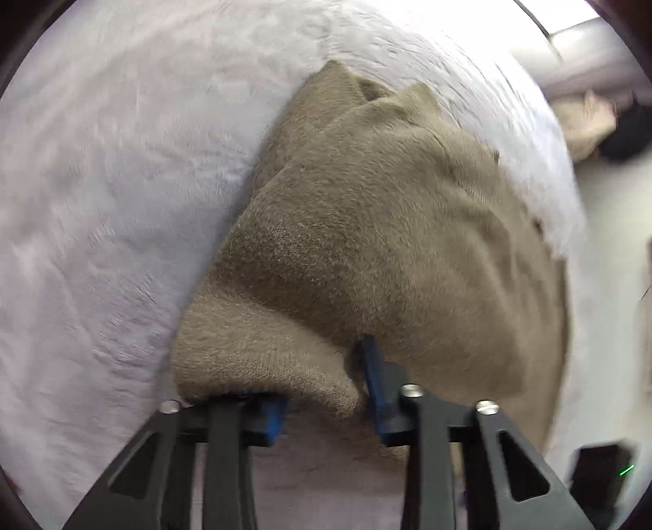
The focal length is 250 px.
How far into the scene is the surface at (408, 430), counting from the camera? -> 64 millimeters.
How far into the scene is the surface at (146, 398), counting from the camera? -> 94 millimeters.
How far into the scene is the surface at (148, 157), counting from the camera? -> 106 millimeters.
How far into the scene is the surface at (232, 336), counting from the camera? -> 92 millimeters.
